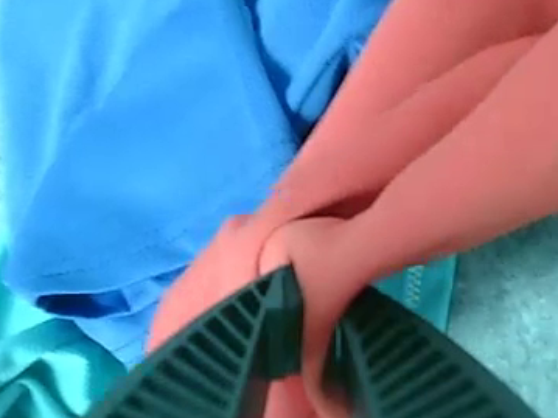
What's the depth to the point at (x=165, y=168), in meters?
0.20 meters
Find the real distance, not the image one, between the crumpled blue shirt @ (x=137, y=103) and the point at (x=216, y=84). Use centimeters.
3 centimeters
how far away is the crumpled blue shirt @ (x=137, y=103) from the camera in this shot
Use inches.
8 inches
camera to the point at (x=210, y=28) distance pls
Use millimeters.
204 millimeters
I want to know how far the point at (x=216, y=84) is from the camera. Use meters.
0.20 meters
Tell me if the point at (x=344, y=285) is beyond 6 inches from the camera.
no
